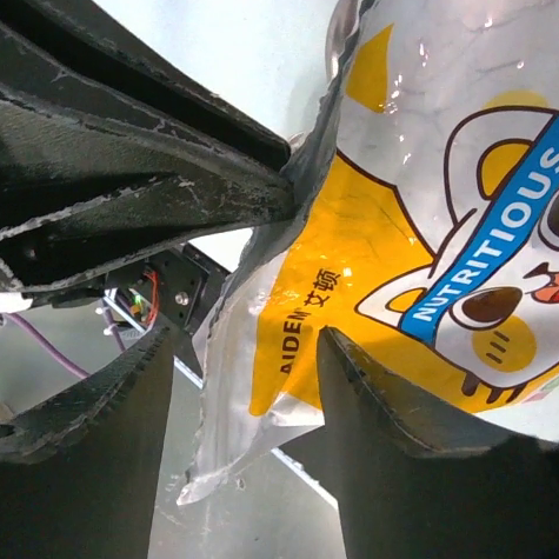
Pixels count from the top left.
How far forward is the bag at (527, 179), measured from the fingertips along where the gripper points? Roughly is fine.
40 millimetres or so.
Is the bag on the gripper's right or left side?
Right!
